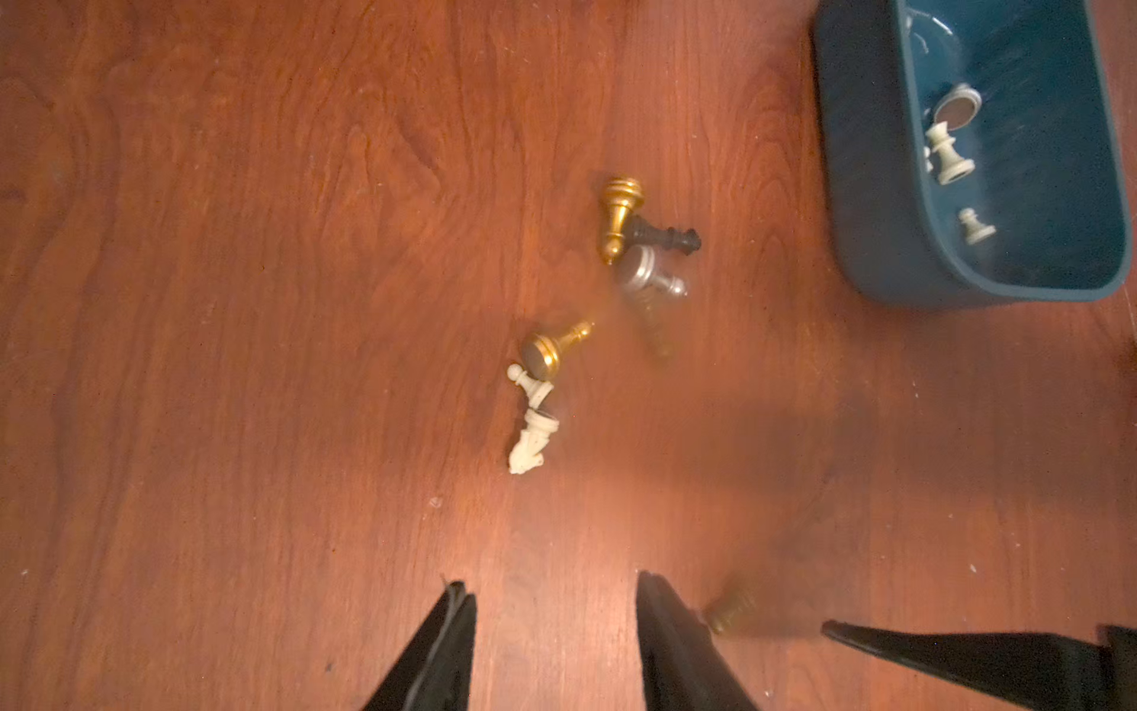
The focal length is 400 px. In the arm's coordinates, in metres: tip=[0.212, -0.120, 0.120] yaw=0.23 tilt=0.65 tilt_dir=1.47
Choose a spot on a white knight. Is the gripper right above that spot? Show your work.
White knight: pixel (532, 443)
Where the gripper would land: (508, 496)
Gap right in the picture ≈ 0.010 m
Gap up in the picture ≈ 0.025 m
Picture right, in the arm's axes = (cos(yaw), sin(yaw)) = (cos(0.23), sin(0.23)) = (0.974, 0.228)
Picture up, in the arm's axes = (-sin(yaw), cos(yaw)) = (-0.228, 0.974)
Move = gap right × picture right + gap up × picture up = 0.010 × (0.974, 0.228) + 0.025 × (-0.228, 0.974) = (0.004, 0.027) m
Goal = tip + move = (0.212, -0.120) + (0.004, 0.027) = (0.216, -0.093) m
Distance to move = √(0.004² + 0.027²) = 0.027 m
Lined up (within 0.02 m)? 0.027 ≥ 0.02, so no
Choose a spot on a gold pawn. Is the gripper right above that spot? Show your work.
Gold pawn: pixel (617, 215)
Where the gripper would land: (508, 496)
Gap right in the picture ≈ 0.058 m
Gap up in the picture ≈ 0.144 m
Picture right, in the arm's axes = (cos(yaw), sin(yaw)) = (cos(0.23), sin(0.23)) = (0.974, 0.228)
Picture up, in the arm's axes = (-sin(yaw), cos(yaw)) = (-0.228, 0.974)
Move = gap right × picture right + gap up × picture up = 0.058 × (0.974, 0.228) + 0.144 × (-0.228, 0.974) = (0.024, 0.153) m
Goal = tip + move = (0.212, -0.120) + (0.024, 0.153) = (0.236, 0.033) m
Distance to move = √(0.024² + 0.153²) = 0.155 m
Lined up (within 0.02 m)? 0.155 ≥ 0.02, so no
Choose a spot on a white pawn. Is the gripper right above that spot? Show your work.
White pawn: pixel (529, 381)
Where the gripper would land: (508, 496)
Gap right in the picture ≈ 0.009 m
Gap up in the picture ≈ 0.055 m
Picture right, in the arm's axes = (cos(yaw), sin(yaw)) = (cos(0.23), sin(0.23)) = (0.974, 0.228)
Picture up, in the arm's axes = (-sin(yaw), cos(yaw)) = (-0.228, 0.974)
Move = gap right × picture right + gap up × picture up = 0.009 × (0.974, 0.228) + 0.055 × (-0.228, 0.974) = (-0.004, 0.056) m
Goal = tip + move = (0.212, -0.120) + (-0.004, 0.056) = (0.208, -0.064) m
Distance to move = √((-0.004)² + 0.056²) = 0.056 m
Lined up (within 0.02 m)? 0.056 ≥ 0.02, so no
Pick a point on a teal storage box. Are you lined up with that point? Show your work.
Teal storage box: pixel (862, 184)
Where the gripper would land: (508, 496)
Gap right in the picture ≈ 0.210 m
Gap up in the picture ≈ 0.170 m
Picture right, in the arm's axes = (cos(yaw), sin(yaw)) = (cos(0.23), sin(0.23)) = (0.974, 0.228)
Picture up, in the arm's axes = (-sin(yaw), cos(yaw)) = (-0.228, 0.974)
Move = gap right × picture right + gap up × picture up = 0.210 × (0.974, 0.228) + 0.170 × (-0.228, 0.974) = (0.166, 0.213) m
Goal = tip + move = (0.212, -0.120) + (0.166, 0.213) = (0.378, 0.093) m
Distance to move = √(0.166² + 0.213²) = 0.270 m
Lined up (within 0.02 m)? 0.270 ≥ 0.02, so no
